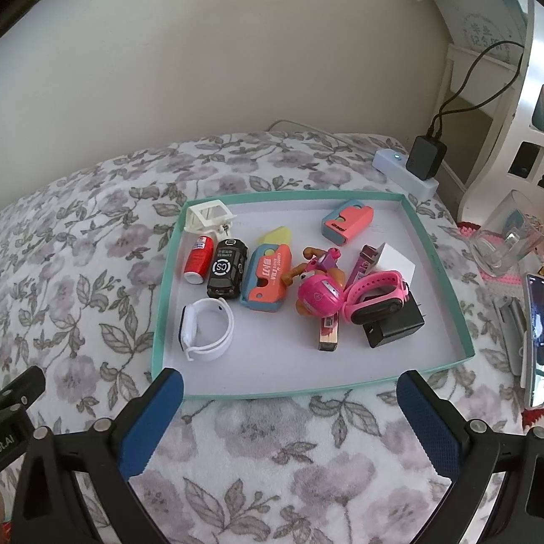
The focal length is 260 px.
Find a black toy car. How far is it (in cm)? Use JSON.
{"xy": [226, 273], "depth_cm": 23.7}
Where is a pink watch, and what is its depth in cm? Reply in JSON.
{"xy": [379, 306], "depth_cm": 19.8}
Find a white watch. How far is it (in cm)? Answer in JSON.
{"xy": [210, 352], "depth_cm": 20.1}
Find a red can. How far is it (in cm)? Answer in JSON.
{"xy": [200, 255], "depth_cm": 25.8}
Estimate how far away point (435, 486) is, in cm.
15.9
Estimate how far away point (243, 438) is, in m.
0.19
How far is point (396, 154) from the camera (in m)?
0.37
